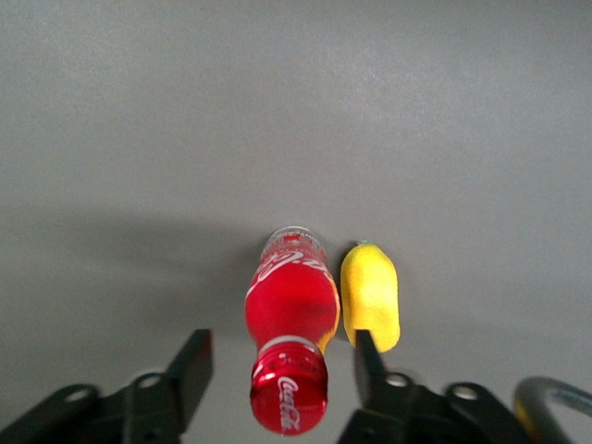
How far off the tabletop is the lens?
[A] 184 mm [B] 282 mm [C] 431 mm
[B]
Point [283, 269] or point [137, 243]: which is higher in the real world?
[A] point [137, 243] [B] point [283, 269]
[B]
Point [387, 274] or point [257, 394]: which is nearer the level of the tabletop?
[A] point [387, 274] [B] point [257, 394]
[A]
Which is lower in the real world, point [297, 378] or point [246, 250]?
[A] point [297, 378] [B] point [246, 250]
[B]
